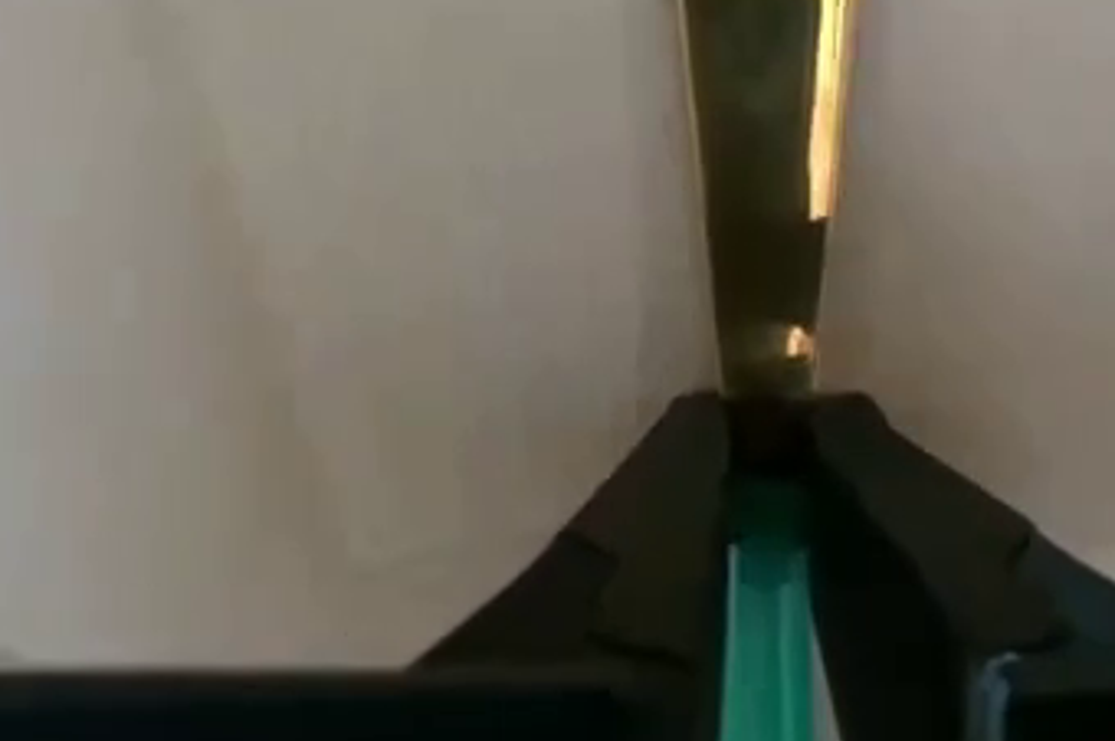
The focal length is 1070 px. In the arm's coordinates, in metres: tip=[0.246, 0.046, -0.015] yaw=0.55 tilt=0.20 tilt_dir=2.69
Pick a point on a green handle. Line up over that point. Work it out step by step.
Green handle: pixel (762, 595)
Spot straight below the gripper: (758, 459)
Gap right in the image ≈ 0.001 m
Gap up in the image ≈ -0.009 m
Image right, in the arm's axes = (cos(yaw), sin(yaw)) = (cos(0.55), sin(0.55)) = (0.853, 0.523)
Image up, in the arm's axes = (-sin(yaw), cos(yaw)) = (-0.523, 0.853)
Move = gap right × image right + gap up × image up = 0.001 × (0.853, 0.523) + (-0.009) × (-0.523, 0.853) = (0.006, -0.007) m
Goal = tip + move = (0.246, 0.046) + (0.006, -0.007) = (0.252, 0.039) m
Distance to move = √(0.006² + (-0.007)²) = 0.009 m
Lined up before the move (within 0.02 m)? 0.009 < 0.02, so yes
